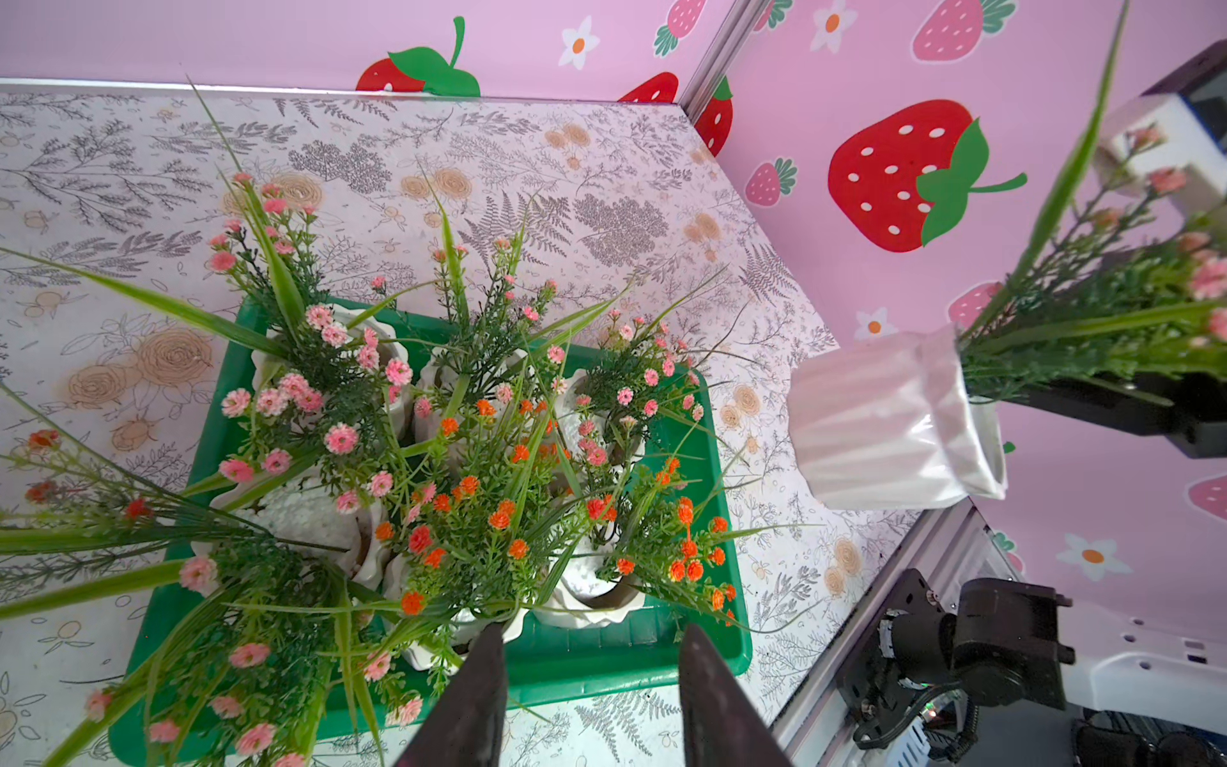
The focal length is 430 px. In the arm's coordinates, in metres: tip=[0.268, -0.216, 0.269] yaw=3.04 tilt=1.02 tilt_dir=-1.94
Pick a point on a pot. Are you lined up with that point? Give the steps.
Pot: at (896, 443)
Going straight down, the gripper lands at: (457, 644)
Offset right in the picture ~ 0.163 m
Offset up in the picture ~ 0.078 m
Picture right, in the arm's axes = (cos(yaw), sin(yaw)) = (cos(3.04), sin(3.04)) = (-0.995, 0.101)
Picture up, in the arm's axes = (-sin(yaw), cos(yaw)) = (-0.101, -0.995)
Move = offset right * picture right + offset up * picture up = 0.163 * (-0.995, 0.101) + 0.078 * (-0.101, -0.995) = (-0.170, -0.061) m
New position = tip + move = (0.268, -0.216) + (-0.170, -0.061) = (0.098, -0.277) m
Length of the move = sqrt((-0.170)**2 + (-0.061)**2) = 0.181 m
Lined up (within 0.02 m)? 0.181 >= 0.02, so no
